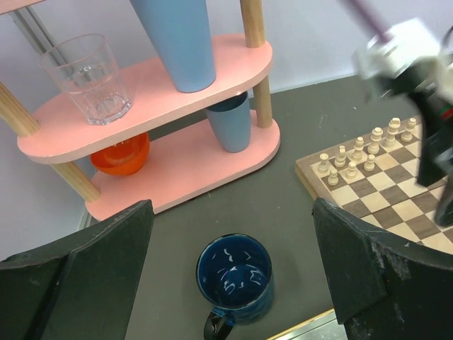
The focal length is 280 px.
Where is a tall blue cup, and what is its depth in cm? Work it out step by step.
Pixel: (228, 116)
Endpoints: (214, 132), (251, 118)
Size in pixels = √((251 - 214)² + (132 - 118)²) = 40 px
Actual size ≈ 6.7 cm
Depth = focal length · actual size / size in pixels = 280 · 6.7 / 40 = 46.9 cm
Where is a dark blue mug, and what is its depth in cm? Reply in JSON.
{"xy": [235, 279], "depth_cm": 38.1}
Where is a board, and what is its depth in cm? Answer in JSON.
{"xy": [384, 196], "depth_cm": 40.4}
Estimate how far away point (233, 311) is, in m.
0.296
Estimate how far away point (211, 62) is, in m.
0.367
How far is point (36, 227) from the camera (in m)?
0.456
